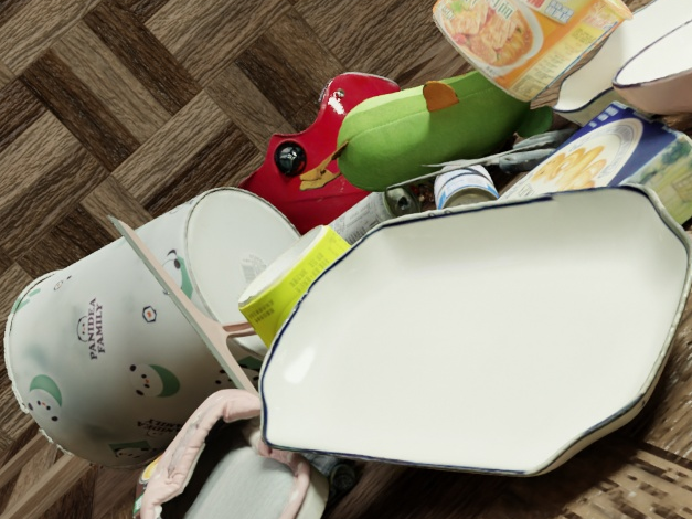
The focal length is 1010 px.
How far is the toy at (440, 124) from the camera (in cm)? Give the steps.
Opposite edges: (301, 186), (547, 107)
Actual span ≈ 24.5 cm
Span in pixels = √((547 - 301)² + (186 - 107)²) = 258 px
Distance from the camera = focal length · actual span / span in pixels = 1010 · 24.5 / 258 = 95.9 cm
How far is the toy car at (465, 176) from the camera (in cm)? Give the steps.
Opposite edges: (419, 178), (510, 157)
Actual span ≈ 9.8 cm
Span in pixels = √((510 - 419)² + (178 - 157)²) = 93 px
Distance from the camera = focal length · actual span / span in pixels = 1010 · 9.8 / 93 = 106.4 cm
